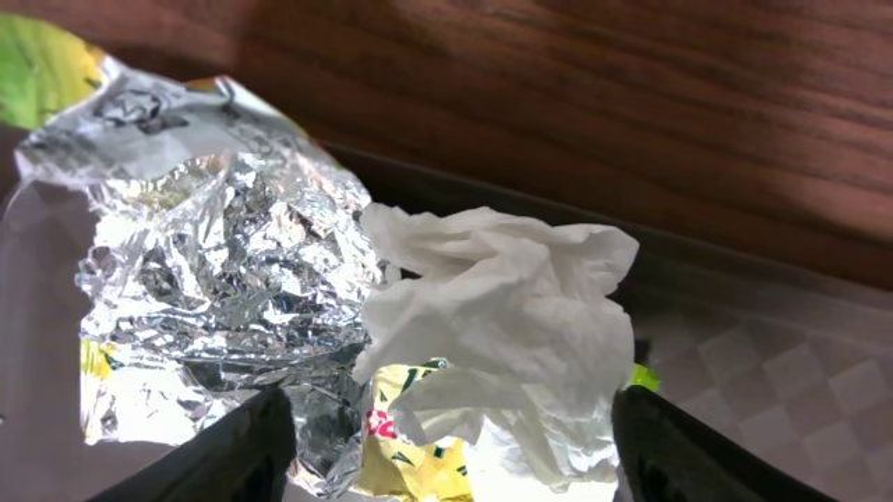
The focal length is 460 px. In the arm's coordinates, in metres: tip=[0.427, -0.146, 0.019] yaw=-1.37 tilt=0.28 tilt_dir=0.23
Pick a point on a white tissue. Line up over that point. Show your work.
White tissue: pixel (507, 311)
Where the gripper would land: (446, 412)
Error right in the picture ~ 0.011 m
Error up in the picture ~ 0.024 m
Picture right, in the arm's axes = (cos(yaw), sin(yaw)) = (cos(-1.37), sin(-1.37)) = (0.199, -0.980)
Picture up, in the arm's axes = (-sin(yaw), cos(yaw)) = (0.980, 0.199)
Move = error right * picture right + error up * picture up = 0.011 * (0.199, -0.980) + 0.024 * (0.980, 0.199) = (0.026, -0.006) m
New position = tip + move = (0.427, -0.146) + (0.026, -0.006) = (0.453, -0.152) m
Length of the move = sqrt(0.026**2 + (-0.006)**2) = 0.027 m
Lined up to begin with (within 0.02 m)? 0.027 >= 0.02, so no
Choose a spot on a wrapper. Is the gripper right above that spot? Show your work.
Wrapper: pixel (228, 276)
Where the gripper would land: (446, 412)
Error right in the picture ~ -0.045 m
Error up in the picture ~ 0.029 m
Picture right, in the arm's axes = (cos(yaw), sin(yaw)) = (cos(-1.37), sin(-1.37)) = (0.199, -0.980)
Picture up, in the arm's axes = (-sin(yaw), cos(yaw)) = (0.980, 0.199)
Move = error right * picture right + error up * picture up = -0.045 * (0.199, -0.980) + 0.029 * (0.980, 0.199) = (0.019, 0.050) m
New position = tip + move = (0.427, -0.146) + (0.019, 0.050) = (0.446, -0.096) m
Length of the move = sqrt(0.019**2 + 0.050**2) = 0.053 m
Lined up (within 0.02 m)? 0.053 >= 0.02, so no
